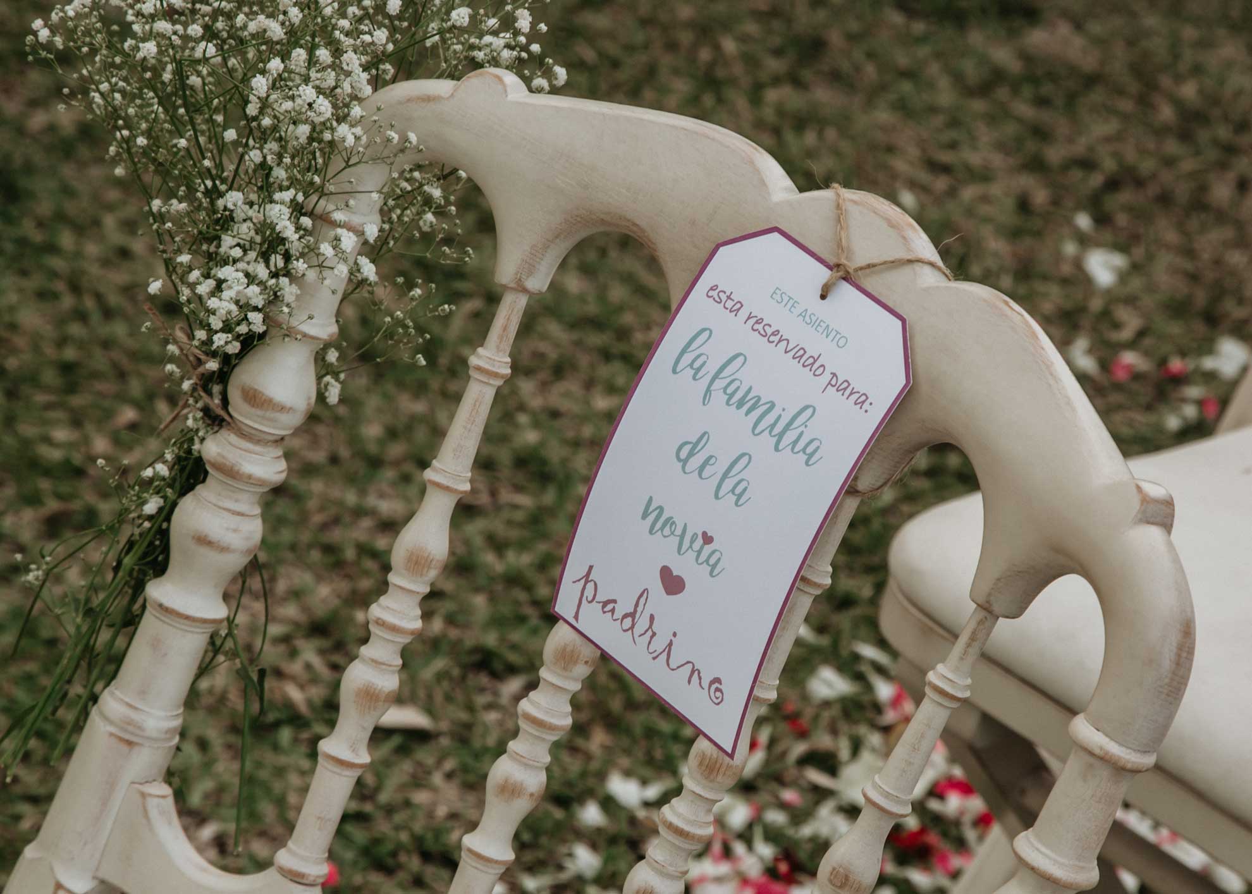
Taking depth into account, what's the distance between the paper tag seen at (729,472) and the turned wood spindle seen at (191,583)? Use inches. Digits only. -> 9.9
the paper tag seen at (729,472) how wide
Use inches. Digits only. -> 3.4
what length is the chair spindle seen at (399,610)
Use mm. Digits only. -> 262
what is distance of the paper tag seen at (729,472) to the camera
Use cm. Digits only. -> 73.5
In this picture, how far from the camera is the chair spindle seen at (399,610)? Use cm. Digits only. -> 81.3
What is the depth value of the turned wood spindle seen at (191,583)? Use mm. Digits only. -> 840
